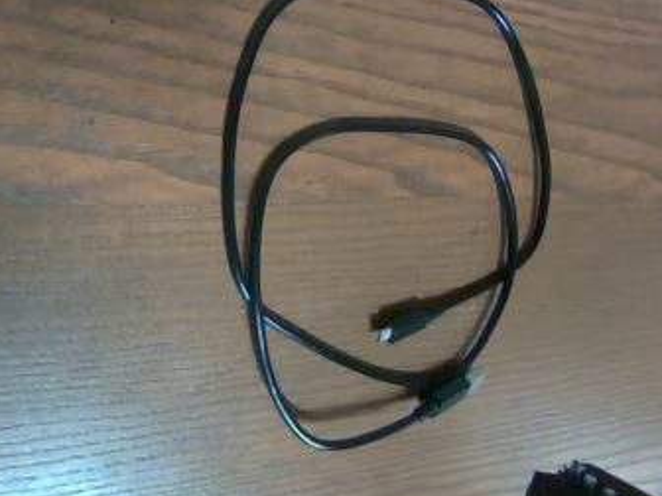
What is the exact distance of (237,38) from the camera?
23.8cm

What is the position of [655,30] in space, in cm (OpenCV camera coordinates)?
(16.9, -11.5, 36.9)

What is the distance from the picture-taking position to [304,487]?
0.897ft

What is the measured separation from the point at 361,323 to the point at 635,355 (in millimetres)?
195

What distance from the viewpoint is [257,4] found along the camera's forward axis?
24.2 centimetres

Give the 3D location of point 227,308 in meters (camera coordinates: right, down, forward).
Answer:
(-0.041, 0.023, 0.245)

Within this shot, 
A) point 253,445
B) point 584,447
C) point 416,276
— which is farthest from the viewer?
point 584,447

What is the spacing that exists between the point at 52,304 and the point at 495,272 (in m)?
0.21

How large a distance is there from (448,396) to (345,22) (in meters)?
0.17

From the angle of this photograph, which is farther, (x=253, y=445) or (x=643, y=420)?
(x=643, y=420)

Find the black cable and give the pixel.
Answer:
[257,310]

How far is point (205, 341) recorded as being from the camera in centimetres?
24.2

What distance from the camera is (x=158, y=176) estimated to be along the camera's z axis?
22.6 cm

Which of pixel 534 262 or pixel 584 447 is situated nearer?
pixel 534 262

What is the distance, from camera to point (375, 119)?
27.5 cm

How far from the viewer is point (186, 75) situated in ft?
0.75

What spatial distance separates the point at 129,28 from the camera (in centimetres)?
21.6

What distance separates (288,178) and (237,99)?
3.7 cm
